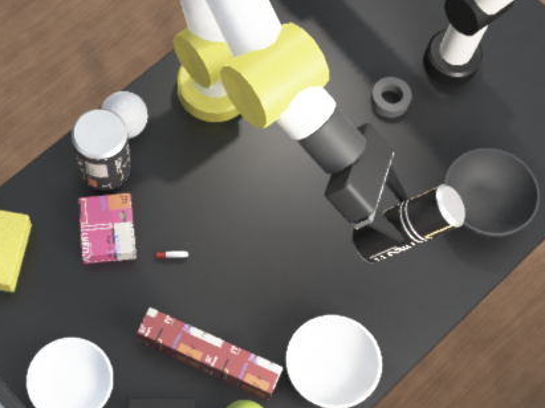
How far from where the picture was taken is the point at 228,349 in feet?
4.179

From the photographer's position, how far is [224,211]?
140.1cm

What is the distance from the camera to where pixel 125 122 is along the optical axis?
1378 mm

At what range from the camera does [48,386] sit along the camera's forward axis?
1277mm

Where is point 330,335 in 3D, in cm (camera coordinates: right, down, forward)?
(7.7, 17.4, 132.9)

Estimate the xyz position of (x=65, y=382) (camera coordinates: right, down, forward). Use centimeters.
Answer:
(-26.9, 23.2, 128.1)

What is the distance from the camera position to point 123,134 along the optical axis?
1.311 metres

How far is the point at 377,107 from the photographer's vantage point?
147.4 cm

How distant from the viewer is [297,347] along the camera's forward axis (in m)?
1.310

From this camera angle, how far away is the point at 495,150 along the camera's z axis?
1.422 meters

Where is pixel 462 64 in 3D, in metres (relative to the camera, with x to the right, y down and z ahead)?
(0.273, -0.202, 1.485)

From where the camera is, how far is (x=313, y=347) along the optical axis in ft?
4.356
